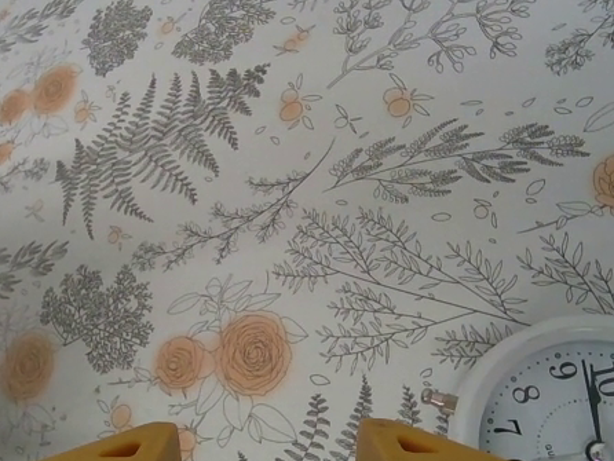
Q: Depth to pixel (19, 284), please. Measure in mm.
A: 326
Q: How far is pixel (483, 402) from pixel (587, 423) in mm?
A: 32
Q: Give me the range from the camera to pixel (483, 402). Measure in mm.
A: 189
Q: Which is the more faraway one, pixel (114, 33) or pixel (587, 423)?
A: pixel (114, 33)
